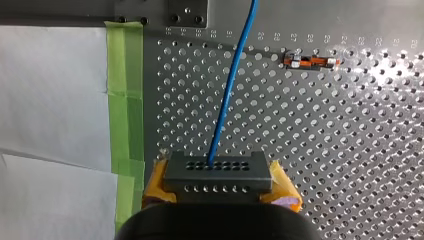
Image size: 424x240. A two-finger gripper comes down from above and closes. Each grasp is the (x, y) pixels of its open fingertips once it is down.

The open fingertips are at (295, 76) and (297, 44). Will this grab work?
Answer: Yes

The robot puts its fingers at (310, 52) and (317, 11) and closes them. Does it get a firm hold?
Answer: No

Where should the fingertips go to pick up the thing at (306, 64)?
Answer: [[304, 79], [307, 40]]

